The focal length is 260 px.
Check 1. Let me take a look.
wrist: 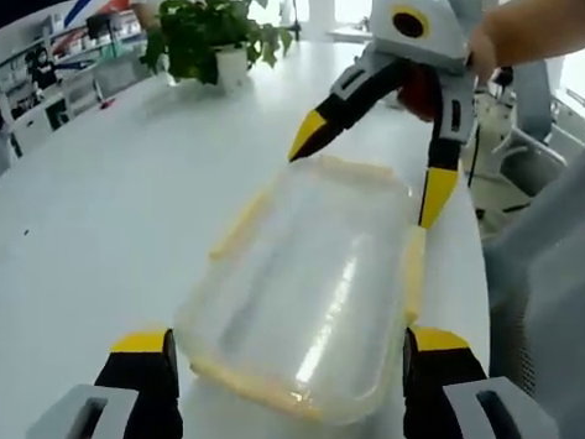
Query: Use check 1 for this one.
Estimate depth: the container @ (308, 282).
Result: 191mm
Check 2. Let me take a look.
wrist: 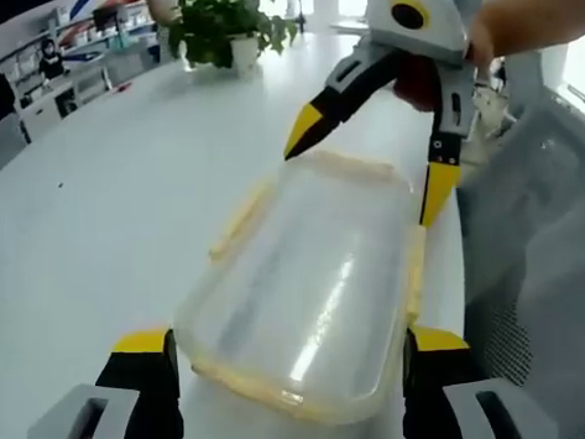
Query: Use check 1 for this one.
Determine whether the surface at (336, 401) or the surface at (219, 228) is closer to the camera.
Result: the surface at (336, 401)
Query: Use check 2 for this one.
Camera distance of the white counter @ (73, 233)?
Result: 252mm
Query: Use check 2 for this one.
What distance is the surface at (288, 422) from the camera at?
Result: 133mm
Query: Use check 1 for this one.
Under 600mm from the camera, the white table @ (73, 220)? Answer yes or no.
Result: yes
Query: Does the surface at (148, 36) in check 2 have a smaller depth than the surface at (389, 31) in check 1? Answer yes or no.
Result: no
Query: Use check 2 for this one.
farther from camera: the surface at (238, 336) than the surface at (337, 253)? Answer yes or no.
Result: no
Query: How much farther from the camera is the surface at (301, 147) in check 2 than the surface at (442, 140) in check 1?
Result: 57mm
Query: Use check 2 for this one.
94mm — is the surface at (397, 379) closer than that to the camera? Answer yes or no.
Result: no
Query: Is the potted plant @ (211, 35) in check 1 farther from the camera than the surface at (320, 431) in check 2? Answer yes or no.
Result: yes
